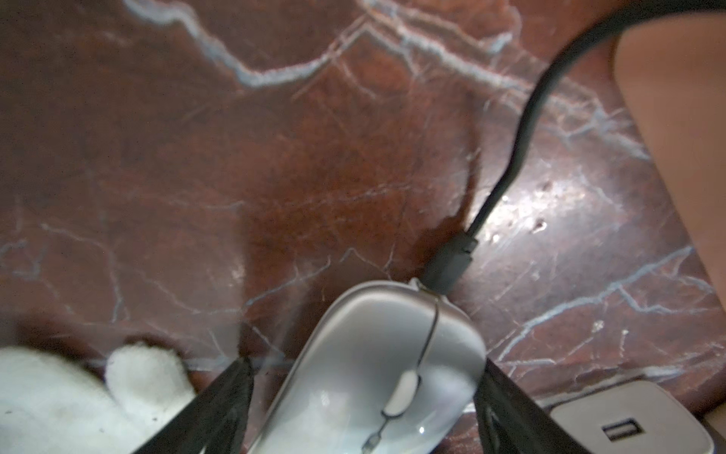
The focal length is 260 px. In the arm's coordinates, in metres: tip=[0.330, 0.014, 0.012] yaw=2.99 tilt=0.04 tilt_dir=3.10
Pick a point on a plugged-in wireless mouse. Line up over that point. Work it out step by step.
Plugged-in wireless mouse: pixel (379, 388)
Going straight down, the gripper lands at: (361, 370)
Error right in the picture ≈ 0.004 m
Error up in the picture ≈ 0.018 m (measured in the arm's xy plane; from this camera angle, the point appears below the landing spot)
Picture right, in the arm's axes = (cos(yaw), sin(yaw)) = (cos(2.99), sin(2.99)) = (-0.989, 0.151)
Picture up, in the arm's axes = (-sin(yaw), cos(yaw)) = (-0.151, -0.989)
Move = error right × picture right + error up × picture up = 0.004 × (-0.989, 0.151) + 0.018 × (-0.151, -0.989) = (-0.007, -0.017) m
Target = tip + move = (0.330, 0.014) + (-0.007, -0.017) = (0.323, -0.003) m
Distance to move = √((-0.007)² + (-0.017)²) = 0.018 m
Already lined up (within 0.02 m)? 0.018 < 0.02, so yes
